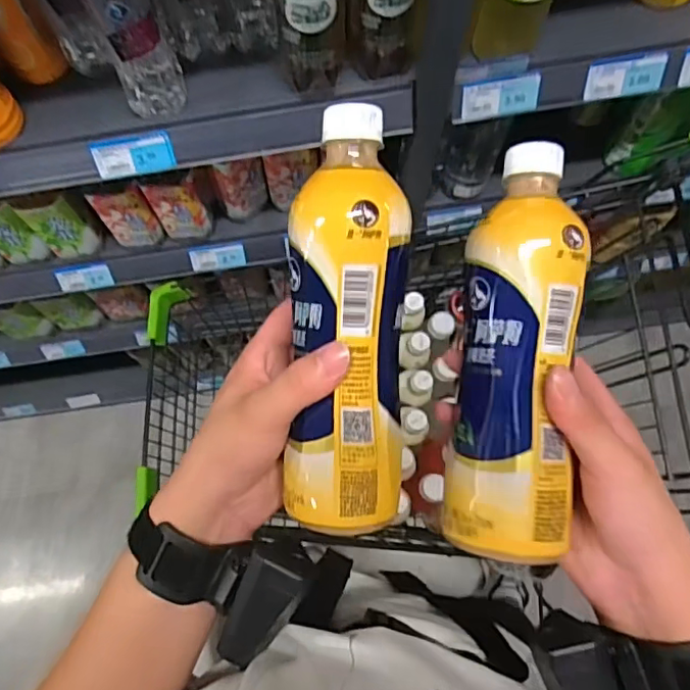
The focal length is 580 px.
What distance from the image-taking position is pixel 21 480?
1509mm

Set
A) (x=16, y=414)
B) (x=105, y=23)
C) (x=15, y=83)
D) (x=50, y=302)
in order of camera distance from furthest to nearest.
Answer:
(x=16, y=414)
(x=50, y=302)
(x=15, y=83)
(x=105, y=23)

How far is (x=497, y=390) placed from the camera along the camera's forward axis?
306 millimetres

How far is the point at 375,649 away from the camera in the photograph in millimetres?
326

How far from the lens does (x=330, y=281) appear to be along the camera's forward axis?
0.933 feet

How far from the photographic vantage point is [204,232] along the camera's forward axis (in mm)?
813

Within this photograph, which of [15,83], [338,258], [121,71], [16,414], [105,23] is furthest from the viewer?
[16,414]

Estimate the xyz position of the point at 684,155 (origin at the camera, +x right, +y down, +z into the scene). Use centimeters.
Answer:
(41.4, -23.2, 75.3)

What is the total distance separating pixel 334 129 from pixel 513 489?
0.664 ft

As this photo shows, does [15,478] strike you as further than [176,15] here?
Yes

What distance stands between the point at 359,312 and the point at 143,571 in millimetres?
178

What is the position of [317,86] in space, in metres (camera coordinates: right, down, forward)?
(-0.029, -0.260, 0.589)

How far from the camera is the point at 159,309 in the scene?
885 mm

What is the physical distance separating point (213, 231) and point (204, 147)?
8.34 inches

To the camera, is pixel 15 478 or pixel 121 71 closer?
pixel 121 71

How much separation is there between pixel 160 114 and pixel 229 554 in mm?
474

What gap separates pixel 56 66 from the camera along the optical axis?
601mm

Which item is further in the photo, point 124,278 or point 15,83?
point 124,278

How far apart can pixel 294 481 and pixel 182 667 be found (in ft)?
0.409

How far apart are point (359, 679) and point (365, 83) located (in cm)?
53.6

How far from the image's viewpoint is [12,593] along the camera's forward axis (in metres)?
1.478

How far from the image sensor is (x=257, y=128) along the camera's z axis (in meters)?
0.613

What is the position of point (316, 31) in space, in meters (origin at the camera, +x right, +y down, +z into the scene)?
(-0.026, -0.277, 0.517)
